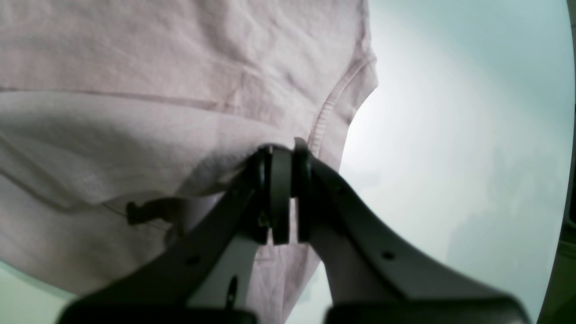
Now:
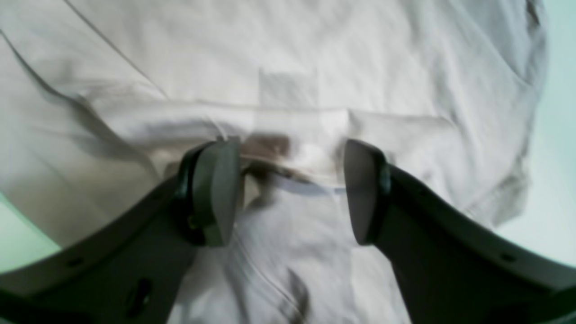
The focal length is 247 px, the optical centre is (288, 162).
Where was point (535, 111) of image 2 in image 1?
out of view
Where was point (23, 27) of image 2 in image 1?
out of view
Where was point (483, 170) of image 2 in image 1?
[326, 63]
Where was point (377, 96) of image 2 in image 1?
[183, 25]
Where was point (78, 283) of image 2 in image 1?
on the gripper
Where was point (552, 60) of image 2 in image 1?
out of view
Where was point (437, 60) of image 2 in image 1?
out of view
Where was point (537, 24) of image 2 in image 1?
out of view
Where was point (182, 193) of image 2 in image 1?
on the gripper
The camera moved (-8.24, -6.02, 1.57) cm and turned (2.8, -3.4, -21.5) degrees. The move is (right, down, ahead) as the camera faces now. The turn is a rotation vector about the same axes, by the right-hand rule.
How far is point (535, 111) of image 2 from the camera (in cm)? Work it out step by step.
Match in image 1: out of view, so can't triangulate
Depth by eye ≈ 21.0 cm
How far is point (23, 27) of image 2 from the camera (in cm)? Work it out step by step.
Match in image 1: out of view, so can't triangulate
Depth by eye ≈ 10.3 cm
